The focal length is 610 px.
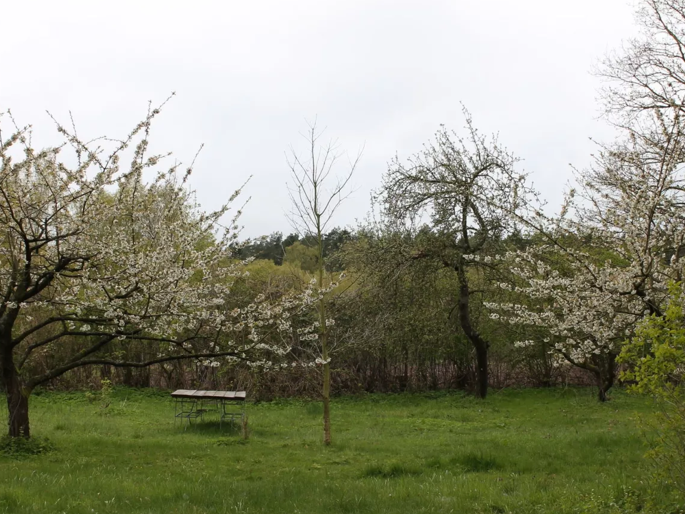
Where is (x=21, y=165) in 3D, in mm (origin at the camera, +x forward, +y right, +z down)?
(7536, -3901, -1107)

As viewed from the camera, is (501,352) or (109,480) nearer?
(109,480)

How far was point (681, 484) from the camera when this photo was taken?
16.9 feet

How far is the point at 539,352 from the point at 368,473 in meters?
13.8

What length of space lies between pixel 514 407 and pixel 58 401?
12894 mm

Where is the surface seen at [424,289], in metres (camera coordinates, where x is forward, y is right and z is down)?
(18.97, 2.58, 1.02)

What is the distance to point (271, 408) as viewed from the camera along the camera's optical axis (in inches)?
671

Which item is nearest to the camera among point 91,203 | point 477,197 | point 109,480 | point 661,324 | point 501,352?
point 661,324

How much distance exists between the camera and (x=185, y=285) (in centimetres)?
920

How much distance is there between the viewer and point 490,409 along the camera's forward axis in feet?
54.9

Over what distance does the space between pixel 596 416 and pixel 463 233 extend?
6412 mm

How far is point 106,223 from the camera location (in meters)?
8.87

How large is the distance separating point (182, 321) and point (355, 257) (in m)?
11.0

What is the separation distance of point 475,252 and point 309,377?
652 cm

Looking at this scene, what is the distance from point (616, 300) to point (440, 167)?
9801 mm

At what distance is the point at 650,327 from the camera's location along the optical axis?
17.0ft

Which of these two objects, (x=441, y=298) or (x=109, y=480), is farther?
(x=441, y=298)

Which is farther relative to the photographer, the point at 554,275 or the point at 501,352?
the point at 501,352

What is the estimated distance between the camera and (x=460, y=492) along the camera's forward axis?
6269 mm

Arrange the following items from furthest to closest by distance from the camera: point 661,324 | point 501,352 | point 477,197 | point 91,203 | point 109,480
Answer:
point 501,352 > point 477,197 > point 91,203 > point 109,480 > point 661,324

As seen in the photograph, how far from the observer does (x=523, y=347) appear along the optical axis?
64.7 feet

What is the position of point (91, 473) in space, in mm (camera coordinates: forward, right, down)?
(7015, -2899, 2498)

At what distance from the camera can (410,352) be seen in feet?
69.3
